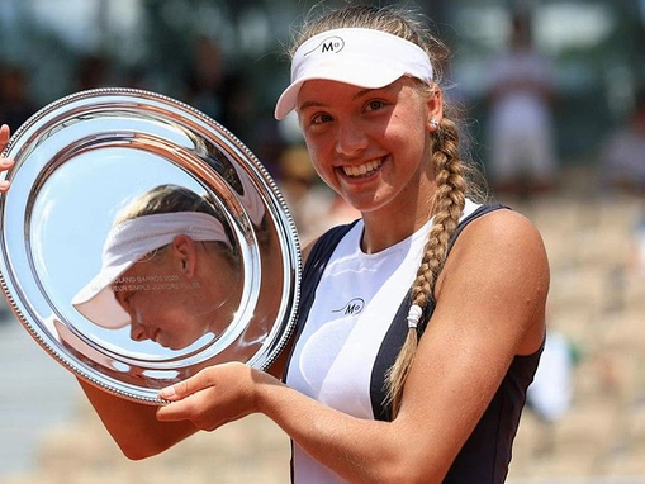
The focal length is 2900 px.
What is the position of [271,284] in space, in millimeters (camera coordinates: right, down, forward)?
(-75, 63, 4298)

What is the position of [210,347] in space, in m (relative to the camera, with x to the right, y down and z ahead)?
(-0.16, 0.15, 4.24)

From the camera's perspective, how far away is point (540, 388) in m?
14.6

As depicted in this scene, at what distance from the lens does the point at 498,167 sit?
2119 cm

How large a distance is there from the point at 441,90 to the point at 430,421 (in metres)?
0.64

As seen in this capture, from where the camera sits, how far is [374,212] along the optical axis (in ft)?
13.5

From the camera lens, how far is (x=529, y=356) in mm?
3949

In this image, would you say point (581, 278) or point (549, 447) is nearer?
point (549, 447)

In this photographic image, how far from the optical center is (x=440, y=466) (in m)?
3.64

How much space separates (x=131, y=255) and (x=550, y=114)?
20.8 m

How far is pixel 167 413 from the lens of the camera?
12.1 ft

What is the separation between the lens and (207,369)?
12.3 feet

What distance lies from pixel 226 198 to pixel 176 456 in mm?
11202

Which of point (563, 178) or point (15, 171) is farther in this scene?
point (563, 178)

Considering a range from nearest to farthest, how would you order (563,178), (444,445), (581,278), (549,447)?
1. (444,445)
2. (549,447)
3. (581,278)
4. (563,178)

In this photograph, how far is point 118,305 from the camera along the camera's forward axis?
427cm

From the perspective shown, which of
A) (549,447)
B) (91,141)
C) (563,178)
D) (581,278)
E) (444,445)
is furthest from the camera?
(563,178)

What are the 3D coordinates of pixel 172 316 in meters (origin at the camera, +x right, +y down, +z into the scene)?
(-0.22, 0.11, 4.25)

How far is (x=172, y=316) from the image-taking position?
167 inches

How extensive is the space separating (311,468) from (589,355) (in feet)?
40.2

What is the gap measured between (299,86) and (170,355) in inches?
19.5

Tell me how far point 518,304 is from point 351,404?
281mm

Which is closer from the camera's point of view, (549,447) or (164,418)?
(164,418)
